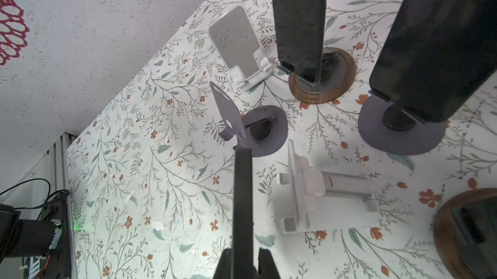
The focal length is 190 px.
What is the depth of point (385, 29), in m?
0.276
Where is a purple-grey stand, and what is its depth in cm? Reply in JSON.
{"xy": [261, 130], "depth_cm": 29.1}
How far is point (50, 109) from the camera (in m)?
0.525
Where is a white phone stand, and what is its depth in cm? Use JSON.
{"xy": [312, 187], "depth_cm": 16.3}
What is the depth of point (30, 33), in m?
0.426
